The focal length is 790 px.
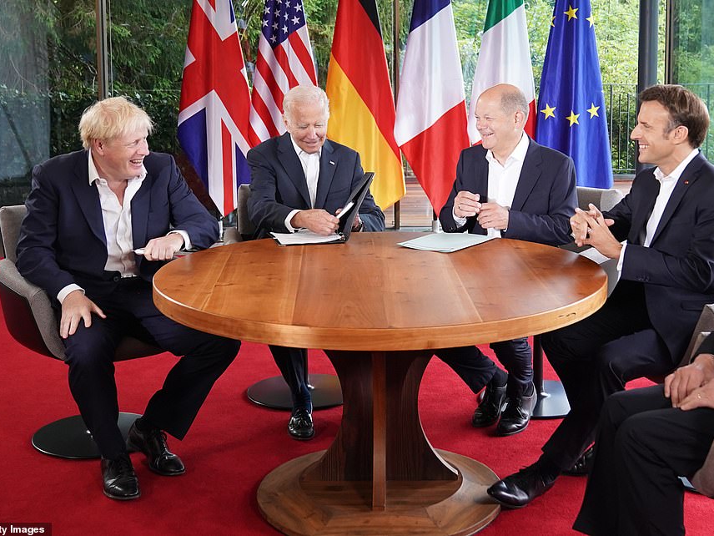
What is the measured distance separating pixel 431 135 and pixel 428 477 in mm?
3251

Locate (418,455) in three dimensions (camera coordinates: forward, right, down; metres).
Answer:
(2.58, 0.20, 0.61)

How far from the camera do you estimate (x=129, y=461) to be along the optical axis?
264cm

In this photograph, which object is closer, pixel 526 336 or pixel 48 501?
pixel 526 336

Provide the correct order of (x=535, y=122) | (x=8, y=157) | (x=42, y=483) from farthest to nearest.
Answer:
(x=8, y=157)
(x=535, y=122)
(x=42, y=483)

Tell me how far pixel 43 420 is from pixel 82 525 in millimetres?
995

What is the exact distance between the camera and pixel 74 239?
9.34 ft

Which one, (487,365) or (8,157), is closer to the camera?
(487,365)

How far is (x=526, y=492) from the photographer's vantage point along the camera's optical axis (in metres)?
2.47

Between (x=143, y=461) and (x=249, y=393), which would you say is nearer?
(x=143, y=461)

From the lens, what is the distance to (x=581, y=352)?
8.86 feet

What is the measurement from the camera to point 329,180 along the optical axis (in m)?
3.40

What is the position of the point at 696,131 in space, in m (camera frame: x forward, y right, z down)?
(2.57, 1.11, -0.45)

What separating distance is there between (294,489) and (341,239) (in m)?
0.91

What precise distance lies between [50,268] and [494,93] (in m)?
1.78

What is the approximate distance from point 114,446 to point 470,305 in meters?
1.36

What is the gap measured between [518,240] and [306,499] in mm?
1197

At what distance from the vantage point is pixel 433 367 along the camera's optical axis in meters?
3.89

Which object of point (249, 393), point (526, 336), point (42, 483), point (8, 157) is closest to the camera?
point (526, 336)

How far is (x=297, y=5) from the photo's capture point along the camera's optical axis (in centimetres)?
557

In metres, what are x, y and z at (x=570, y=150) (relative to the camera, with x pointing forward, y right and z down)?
(5.12, 1.39, -0.76)

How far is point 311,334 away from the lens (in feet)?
5.66

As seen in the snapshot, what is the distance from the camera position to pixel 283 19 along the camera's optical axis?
219 inches
